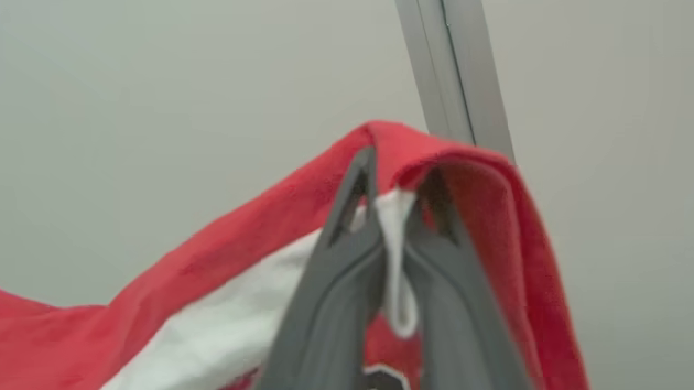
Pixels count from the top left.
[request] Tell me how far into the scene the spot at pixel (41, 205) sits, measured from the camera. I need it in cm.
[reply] 70.1 cm, roughly.
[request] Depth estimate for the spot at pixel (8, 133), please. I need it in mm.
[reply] The depth is 678 mm.
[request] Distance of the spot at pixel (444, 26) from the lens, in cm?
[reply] The depth is 43.6 cm.
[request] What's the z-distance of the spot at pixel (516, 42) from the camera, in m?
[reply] The camera is 0.416 m from the spot at pixel (516, 42).
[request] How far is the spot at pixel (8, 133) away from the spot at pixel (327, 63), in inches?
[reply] Roughly 17.1 in.
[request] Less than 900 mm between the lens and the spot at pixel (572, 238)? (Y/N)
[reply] Y
